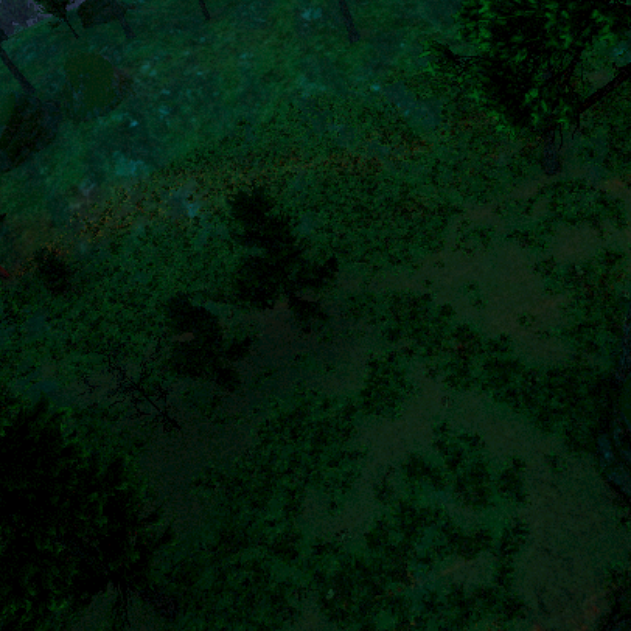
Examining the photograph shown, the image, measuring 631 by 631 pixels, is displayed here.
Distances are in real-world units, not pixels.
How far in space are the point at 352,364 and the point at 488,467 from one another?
25.2 ft

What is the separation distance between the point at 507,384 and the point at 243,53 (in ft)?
115

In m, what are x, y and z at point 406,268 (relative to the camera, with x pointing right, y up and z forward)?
(5.18, 2.77, 27.52)

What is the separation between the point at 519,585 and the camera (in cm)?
1671

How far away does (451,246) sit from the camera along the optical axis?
27.1 metres

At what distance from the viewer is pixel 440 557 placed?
18.0m

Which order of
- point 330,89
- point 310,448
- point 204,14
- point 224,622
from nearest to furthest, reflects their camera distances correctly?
1. point 224,622
2. point 310,448
3. point 330,89
4. point 204,14

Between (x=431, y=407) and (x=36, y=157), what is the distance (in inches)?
1465

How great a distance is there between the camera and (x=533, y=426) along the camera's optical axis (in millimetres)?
19517

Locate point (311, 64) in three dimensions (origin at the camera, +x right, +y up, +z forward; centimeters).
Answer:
(-28, 2019, 3795)

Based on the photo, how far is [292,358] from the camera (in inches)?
1003

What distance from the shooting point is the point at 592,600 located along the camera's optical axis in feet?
51.5

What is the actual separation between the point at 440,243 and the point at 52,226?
27425mm

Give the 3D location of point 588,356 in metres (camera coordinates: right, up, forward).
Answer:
(11.64, -1.69, 20.56)

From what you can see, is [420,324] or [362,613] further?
[420,324]

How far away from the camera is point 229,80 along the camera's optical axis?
129 feet

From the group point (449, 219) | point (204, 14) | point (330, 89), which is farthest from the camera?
point (204, 14)

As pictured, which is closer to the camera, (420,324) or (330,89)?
(420,324)

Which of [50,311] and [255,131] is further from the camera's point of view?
[255,131]

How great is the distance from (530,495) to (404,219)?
54.6ft

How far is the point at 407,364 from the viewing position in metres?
23.3

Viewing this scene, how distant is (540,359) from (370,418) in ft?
25.6

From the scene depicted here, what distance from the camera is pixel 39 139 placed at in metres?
40.7
